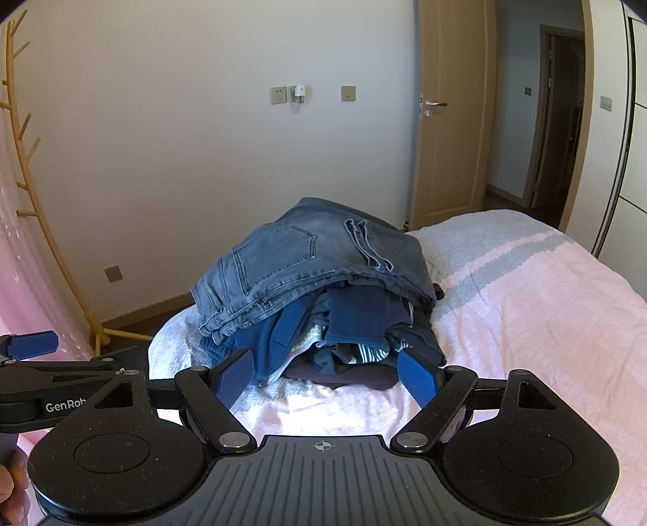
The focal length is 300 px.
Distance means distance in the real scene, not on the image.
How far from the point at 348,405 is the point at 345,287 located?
0.212 metres

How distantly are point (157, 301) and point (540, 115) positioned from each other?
12.061 ft

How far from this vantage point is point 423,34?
137.5 centimetres

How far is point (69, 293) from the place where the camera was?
1002 mm

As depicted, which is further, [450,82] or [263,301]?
[450,82]

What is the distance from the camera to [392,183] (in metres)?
1.927

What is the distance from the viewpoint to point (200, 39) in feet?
3.292

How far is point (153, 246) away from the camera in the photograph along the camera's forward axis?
1.416m

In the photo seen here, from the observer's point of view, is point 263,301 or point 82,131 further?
point 82,131

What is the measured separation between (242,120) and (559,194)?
373.0 cm

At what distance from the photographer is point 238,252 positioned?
1.969 feet

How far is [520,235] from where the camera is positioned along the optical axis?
86.9 cm

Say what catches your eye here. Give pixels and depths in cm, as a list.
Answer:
- bed [526, 307]: 67.6 cm

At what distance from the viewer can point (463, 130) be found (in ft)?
6.222

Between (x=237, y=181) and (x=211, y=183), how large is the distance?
0.455 feet

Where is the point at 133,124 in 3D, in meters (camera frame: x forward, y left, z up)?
(1.074, 0.862, 0.714)

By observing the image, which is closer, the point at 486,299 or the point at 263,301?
the point at 263,301

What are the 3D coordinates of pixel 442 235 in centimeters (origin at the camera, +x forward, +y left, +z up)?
(89.1, -39.6, 13.1)
